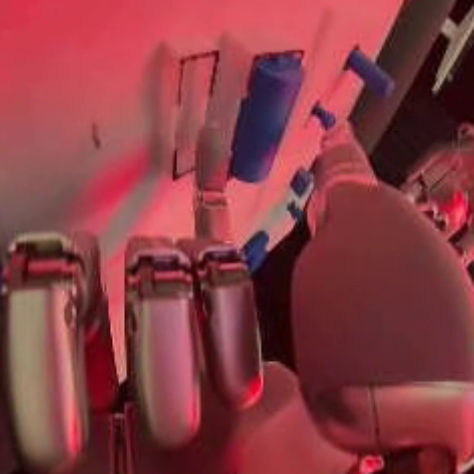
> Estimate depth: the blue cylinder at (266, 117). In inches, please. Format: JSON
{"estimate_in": 5.3}
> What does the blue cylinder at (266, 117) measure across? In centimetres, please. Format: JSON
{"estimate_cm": 2.7}
